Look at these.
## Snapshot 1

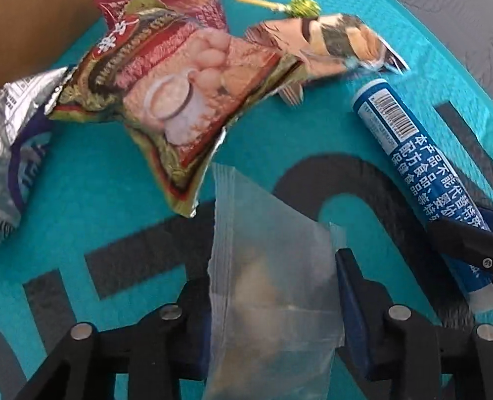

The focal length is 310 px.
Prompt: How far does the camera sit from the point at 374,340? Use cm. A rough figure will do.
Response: 7 centimetres

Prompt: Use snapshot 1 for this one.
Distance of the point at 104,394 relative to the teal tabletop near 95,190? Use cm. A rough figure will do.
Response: 10 centimetres

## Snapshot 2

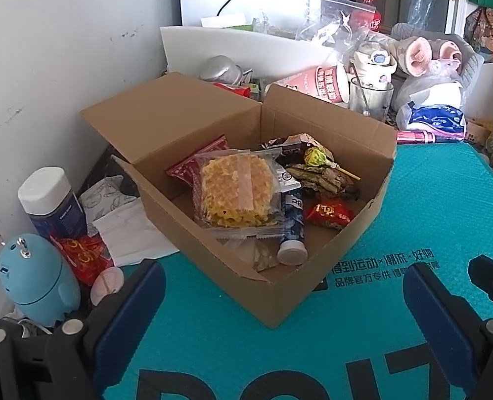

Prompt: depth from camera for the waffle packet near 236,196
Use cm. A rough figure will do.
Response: 33 centimetres

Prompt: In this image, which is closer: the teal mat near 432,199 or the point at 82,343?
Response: The point at 82,343

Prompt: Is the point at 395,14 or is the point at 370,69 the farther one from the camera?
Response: The point at 395,14

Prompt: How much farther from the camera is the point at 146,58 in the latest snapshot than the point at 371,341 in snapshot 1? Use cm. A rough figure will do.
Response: 78 centimetres

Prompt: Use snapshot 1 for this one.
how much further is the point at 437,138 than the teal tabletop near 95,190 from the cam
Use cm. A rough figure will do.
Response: 4 centimetres

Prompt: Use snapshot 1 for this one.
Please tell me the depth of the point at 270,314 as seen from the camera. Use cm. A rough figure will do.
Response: 10 centimetres

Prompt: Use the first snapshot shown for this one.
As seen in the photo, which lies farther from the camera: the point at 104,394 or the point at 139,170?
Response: The point at 139,170

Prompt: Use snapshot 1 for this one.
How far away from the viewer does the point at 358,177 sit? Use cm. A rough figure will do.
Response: 16 centimetres

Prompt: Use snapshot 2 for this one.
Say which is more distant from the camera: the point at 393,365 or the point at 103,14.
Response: The point at 103,14

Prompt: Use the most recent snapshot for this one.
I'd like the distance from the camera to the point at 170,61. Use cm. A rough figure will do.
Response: 64 centimetres

